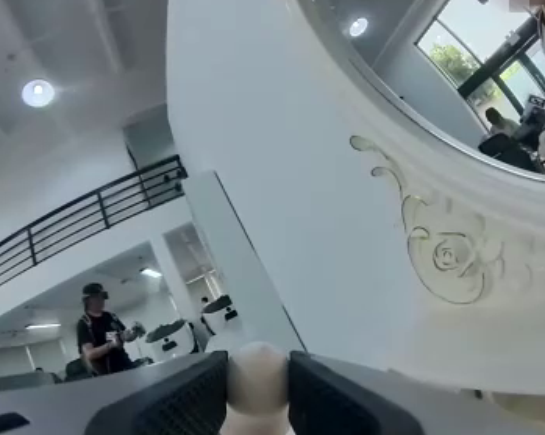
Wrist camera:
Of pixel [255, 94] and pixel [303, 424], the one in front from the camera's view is pixel [303, 424].
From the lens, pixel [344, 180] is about 19.5 inches away.
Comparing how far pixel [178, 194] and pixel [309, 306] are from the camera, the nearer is pixel [309, 306].
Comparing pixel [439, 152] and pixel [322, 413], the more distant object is pixel [439, 152].
